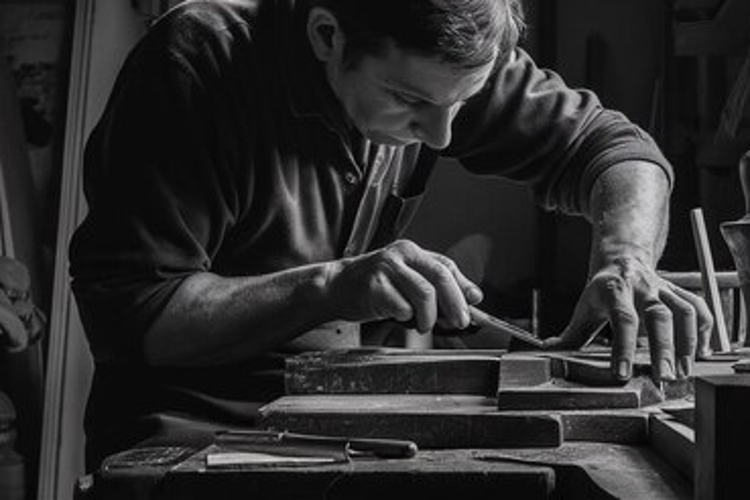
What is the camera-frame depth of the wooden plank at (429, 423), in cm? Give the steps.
Opposite edges: (257, 421), (562, 421)
Physical size across the view ≈ 32.6 cm
Size in the image = 562 - 257 = 305 px
Focal length ≈ 1410 px
Depth = focal length · physical size / size in the image = 1410 · 32.6 / 305 = 150.7 cm
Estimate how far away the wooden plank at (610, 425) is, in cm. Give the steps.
Opposite edges: (561, 427), (649, 427)
Physical size across the view ≈ 9.6 cm
Size in the image = 649 - 561 = 88 px
Depth = focal length · physical size / size in the image = 1410 · 9.6 / 88 = 153.8 cm
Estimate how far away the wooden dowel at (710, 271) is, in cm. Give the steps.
Opposite edges: (699, 208), (722, 354)
Physical size across the view ≈ 25.2 cm
Size in the image = √((722 - 699)² + (354 - 208)²) = 148 px
Depth = focal length · physical size / size in the image = 1410 · 25.2 / 148 = 240.1 cm
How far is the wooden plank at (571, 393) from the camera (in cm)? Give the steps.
Opposite edges: (496, 404), (662, 391)
Physical size across the view ≈ 18.9 cm
Size in the image = √((662 - 496)² + (404 - 391)²) = 167 px
Depth = focal length · physical size / size in the image = 1410 · 18.9 / 167 = 159.6 cm
